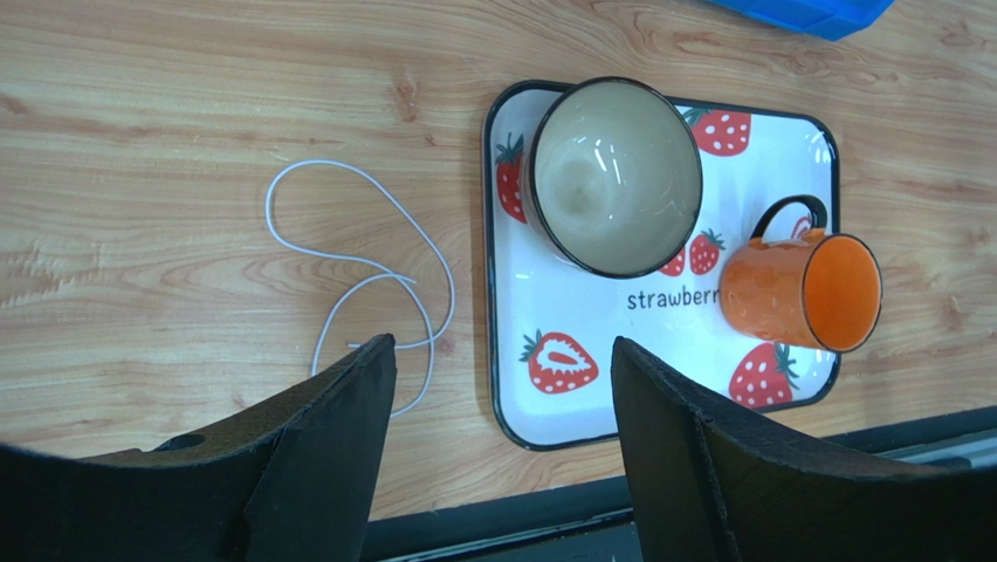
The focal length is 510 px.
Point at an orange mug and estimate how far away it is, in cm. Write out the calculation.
Location: (800, 286)
Edges: (767, 339), (846, 235)
Size in the image = √((846 − 767)² + (339 − 235)²) = 131 px
True size ≈ 9.8 cm
Distance = focal length × true size / size in the image = 510 × 9.8 / 131 = 38.2 cm
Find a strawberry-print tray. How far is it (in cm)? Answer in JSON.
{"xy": [562, 309], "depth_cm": 38.4}
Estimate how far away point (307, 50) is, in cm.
31.8
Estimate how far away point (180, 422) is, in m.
0.296
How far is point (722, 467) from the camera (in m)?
0.072
